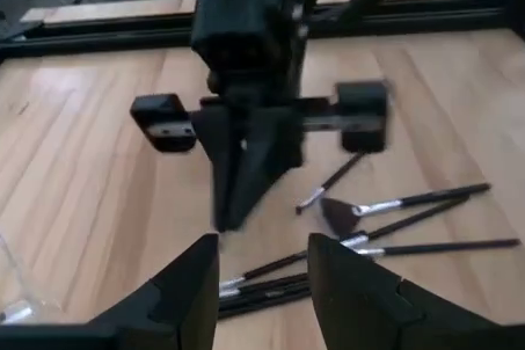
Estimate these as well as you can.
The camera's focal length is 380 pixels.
For the fingers to line up with the long dark handle located at <443, 195>, the hand should shift one hundred seventy millimetres to the right.
Only counting the approach direction, the long dark handle located at <443, 195> is forward of the fingertip plane by two hundred one millimetres.
In the photo, the silver ferrule located at <363, 209> is found to the right of the gripper.
To be level with the silver ferrule located at <363, 209>, the gripper must still advance one hundred ninety-four millimetres.
